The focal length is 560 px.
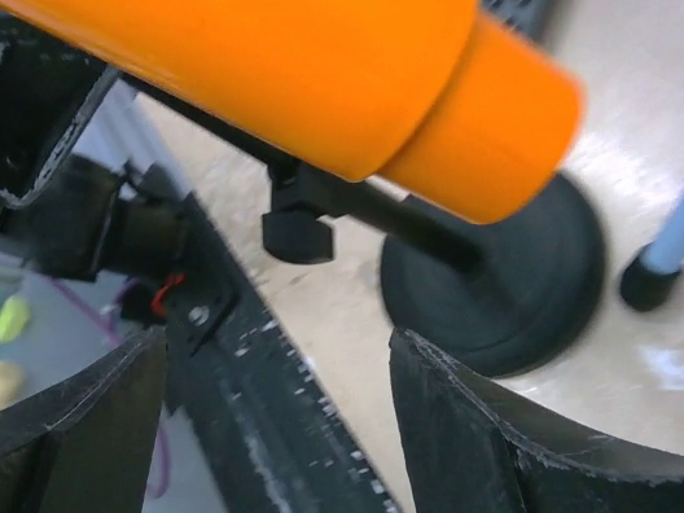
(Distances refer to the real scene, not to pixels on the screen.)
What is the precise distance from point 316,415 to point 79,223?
8.01 inches

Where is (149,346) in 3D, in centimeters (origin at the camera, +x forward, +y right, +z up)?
(12.0, -4.3, -2.0)

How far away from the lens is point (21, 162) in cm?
15.2

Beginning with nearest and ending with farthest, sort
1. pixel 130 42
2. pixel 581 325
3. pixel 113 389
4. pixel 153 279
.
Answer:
1. pixel 130 42
2. pixel 113 389
3. pixel 581 325
4. pixel 153 279

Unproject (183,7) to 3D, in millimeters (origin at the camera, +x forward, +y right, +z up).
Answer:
(62, -18, 28)

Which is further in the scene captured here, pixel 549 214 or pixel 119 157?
pixel 119 157

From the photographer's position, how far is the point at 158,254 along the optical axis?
0.438 meters

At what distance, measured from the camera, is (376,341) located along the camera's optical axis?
32.8 cm

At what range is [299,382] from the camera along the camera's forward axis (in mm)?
356

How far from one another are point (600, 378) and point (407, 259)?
108 millimetres

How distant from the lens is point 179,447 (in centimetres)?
41.1

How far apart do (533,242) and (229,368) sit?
0.752 ft

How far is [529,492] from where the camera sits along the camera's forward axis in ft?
0.237

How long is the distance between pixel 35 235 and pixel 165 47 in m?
0.342

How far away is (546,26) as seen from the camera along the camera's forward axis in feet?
1.002

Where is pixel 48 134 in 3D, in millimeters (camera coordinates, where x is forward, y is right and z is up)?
(147, -80, 34)

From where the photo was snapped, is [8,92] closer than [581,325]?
Yes

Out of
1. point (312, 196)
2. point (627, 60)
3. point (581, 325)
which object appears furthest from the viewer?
point (627, 60)

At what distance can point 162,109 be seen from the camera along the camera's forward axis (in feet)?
1.843

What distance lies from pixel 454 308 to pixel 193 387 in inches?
8.87

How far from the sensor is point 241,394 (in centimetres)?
38.4

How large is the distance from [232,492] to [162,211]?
0.226m

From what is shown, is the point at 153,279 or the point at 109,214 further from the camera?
the point at 153,279
